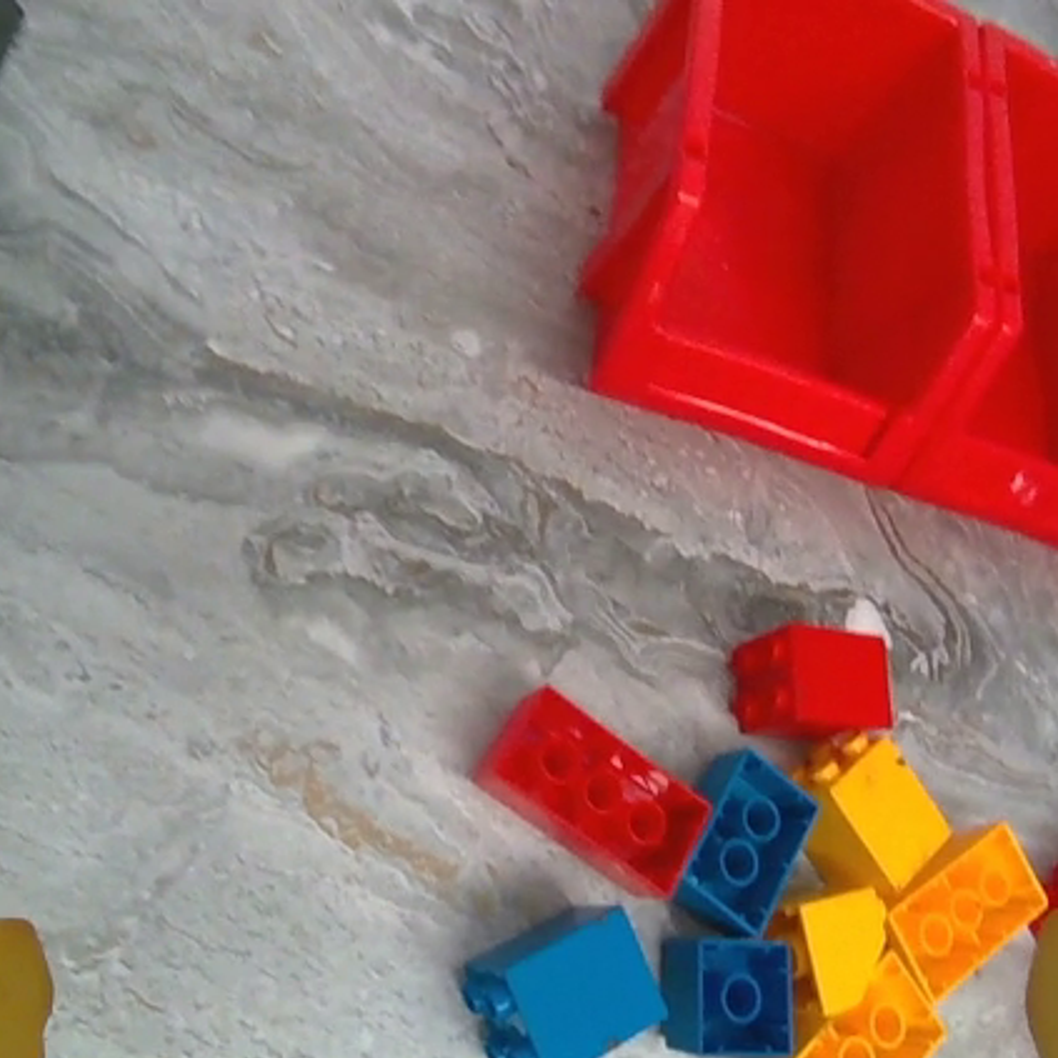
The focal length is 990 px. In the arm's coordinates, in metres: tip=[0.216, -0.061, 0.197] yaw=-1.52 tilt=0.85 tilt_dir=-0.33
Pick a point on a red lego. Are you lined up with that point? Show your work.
Red lego: at (589, 789)
Spot straight below the gripper: (262, 947)
Offset right in the image ≈ 0.088 m
Offset up in the image ≈ 0.045 m
Image right, in the arm's axes = (cos(yaw), sin(yaw)) = (cos(-1.52), sin(-1.52)) = (0.051, -0.999)
Image up, in the arm's axes = (-sin(yaw), cos(yaw)) = (0.999, 0.051)
Move = offset right × image right + offset up × image up = 0.088 × (0.051, -0.999) + 0.045 × (0.999, 0.051) = (0.049, -0.086) m
Goal = tip + move = (0.216, -0.061) + (0.049, -0.086) = (0.265, -0.147) m
Distance to move = √(0.049² + (-0.086)²) = 0.099 m
Lined up (within 0.02 m)? 0.099 ≥ 0.02, so no
